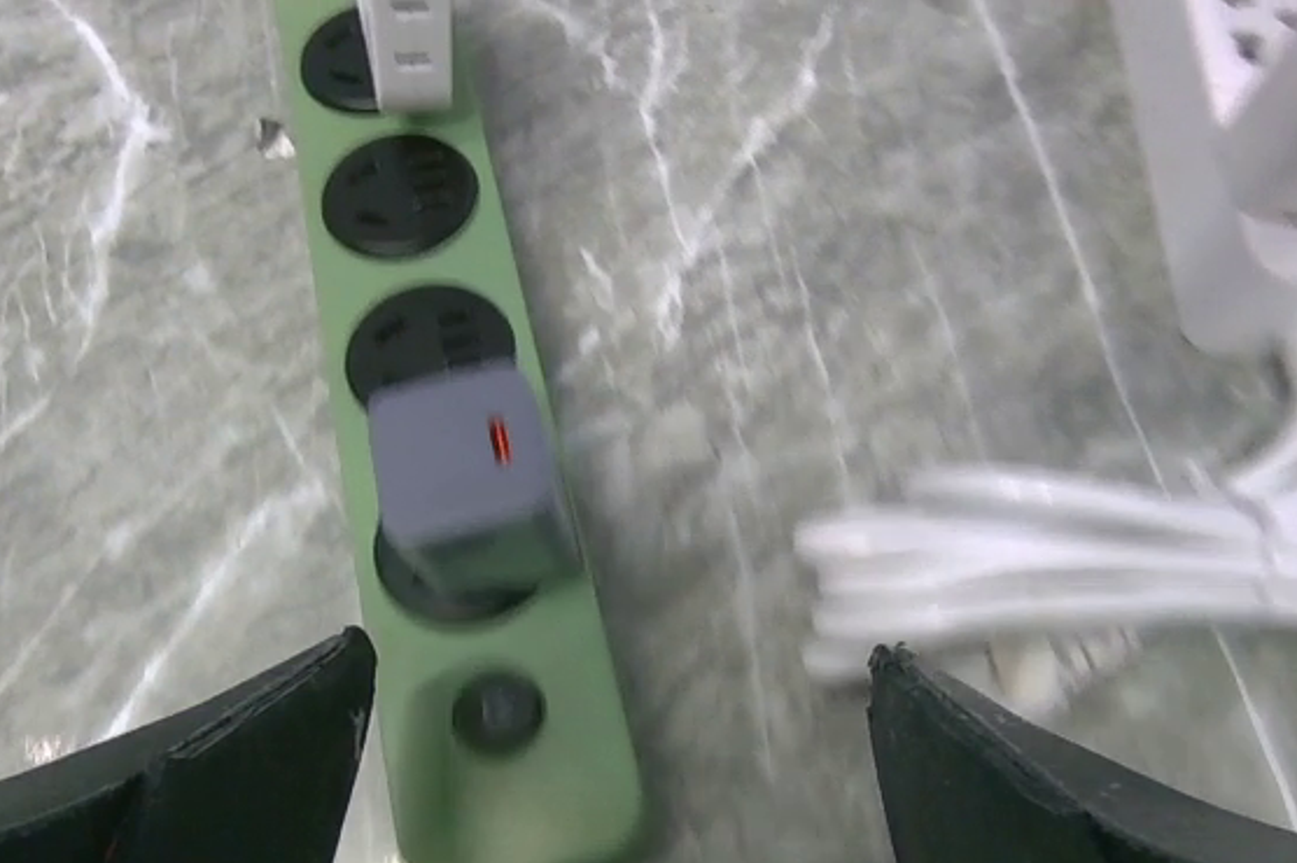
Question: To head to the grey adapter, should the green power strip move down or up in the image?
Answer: up

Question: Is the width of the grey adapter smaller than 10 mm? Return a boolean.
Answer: false

